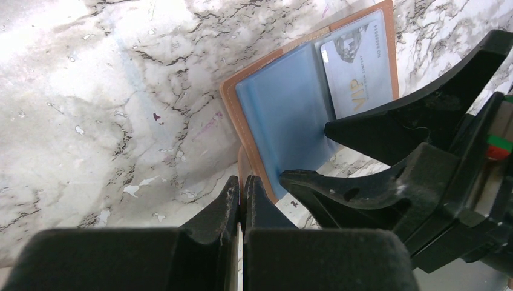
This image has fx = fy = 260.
The gap from the gripper tips to the credit card is around 137 mm.
The gap from the gripper tips to the card holder at [276, 98] is around 65 mm.
